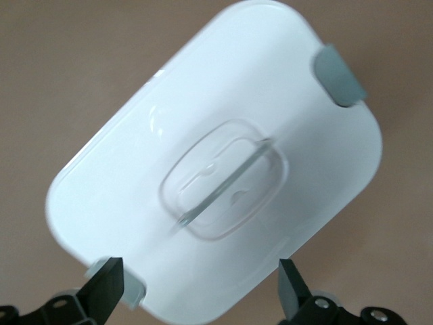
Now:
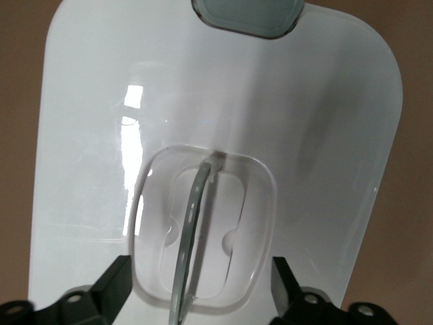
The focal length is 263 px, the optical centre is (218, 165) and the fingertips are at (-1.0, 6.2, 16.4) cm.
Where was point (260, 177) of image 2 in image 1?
[277, 171]
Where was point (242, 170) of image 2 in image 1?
[273, 160]
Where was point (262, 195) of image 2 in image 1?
[271, 183]
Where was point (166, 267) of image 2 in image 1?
[188, 190]
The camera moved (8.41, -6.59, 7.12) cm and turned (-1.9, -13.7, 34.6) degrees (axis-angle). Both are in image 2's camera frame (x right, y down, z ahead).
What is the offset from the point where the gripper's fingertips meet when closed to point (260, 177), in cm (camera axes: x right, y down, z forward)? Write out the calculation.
Same point in image 1: (277, 171)
Lens distortion: small
Corrected for the turn = (277, 171) rotated by (1.9, 13.7, -34.6) degrees = (334, 106)
Parallax in x = 334 − 260 = 74 px
Pixels from centre = 334 − 218 = 116 px
Depth = (focal length × move right − pixels from centre × move ahead) / parallax = (263 × 8.41 − 116 × 7.12) / 74 = (2211.83 − 825.92) / 74 = 1385.91 / 74 = 18.7 cm
Right of the camera = (x − centre x) × depth / focal length = (260 − 218) × 18.7 / 263 = 3.0 cm
Down from the camera = (y − centre y) × depth / focal length = (177 − 165) × 18.7 / 263 = 0.9 cm
Offset = (right, down, depth) − fingertips = (3.0, 0.9, 18.7) − (-1.0, 6.2, 16.4) = (4.0, -5.3, 2.3) cm
Between the fingers? no
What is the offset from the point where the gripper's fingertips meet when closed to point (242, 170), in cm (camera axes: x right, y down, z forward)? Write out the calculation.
Same point in image 1: (273, 160)
Lens distortion: small
Corrected for the turn = (273, 160) rotated by (1.9, 13.7, -34.6) degrees = (323, 99)
Parallax in x = 323 − 242 = 81 px
Pixels from centre = 323 − 218 = 105 px
Depth = (focal length × move right − pixels from centre × move ahead) / parallax = (263 × 8.41 − 105 × 7.12) / 81 = (2211.83 − 747.6) / 81 = 1464.23 / 81 = 18.1 cm
Right of the camera = (x − centre x) × depth / focal length = (242 − 218) × 18.1 / 263 = 1.7 cm
Down from the camera = (y − centre y) × depth / focal length = (170 − 165) × 18.1 / 263 = 0.3 cm
Offset = (right, down, depth) − fingertips = (1.7, 0.3, 18.1) − (-1.0, 6.2, 16.4) = (2.7, -5.9, 1.7) cm
Between the fingers? no
